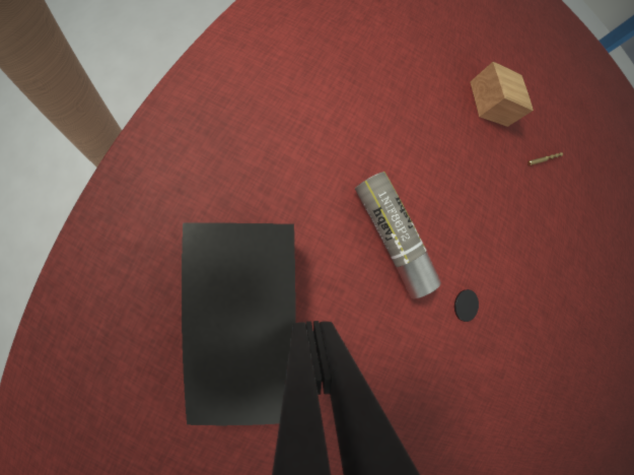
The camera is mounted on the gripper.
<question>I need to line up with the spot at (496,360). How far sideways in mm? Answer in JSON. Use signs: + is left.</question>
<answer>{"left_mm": -128}</answer>
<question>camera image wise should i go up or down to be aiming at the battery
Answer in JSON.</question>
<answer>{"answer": "up"}</answer>
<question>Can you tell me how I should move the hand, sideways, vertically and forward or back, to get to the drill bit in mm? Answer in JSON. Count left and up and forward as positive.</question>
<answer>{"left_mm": -202, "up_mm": 79, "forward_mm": 97}</answer>
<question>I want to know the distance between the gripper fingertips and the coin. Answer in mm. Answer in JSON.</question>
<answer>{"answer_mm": 108}</answer>
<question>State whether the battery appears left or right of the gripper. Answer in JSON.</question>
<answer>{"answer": "right"}</answer>
